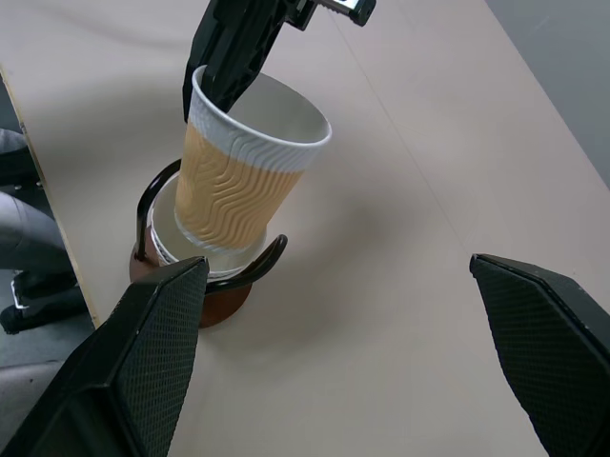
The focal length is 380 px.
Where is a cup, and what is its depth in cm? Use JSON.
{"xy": [246, 156], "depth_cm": 17.9}
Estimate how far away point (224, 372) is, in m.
0.315
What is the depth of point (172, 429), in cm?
7.5
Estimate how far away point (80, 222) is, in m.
0.319
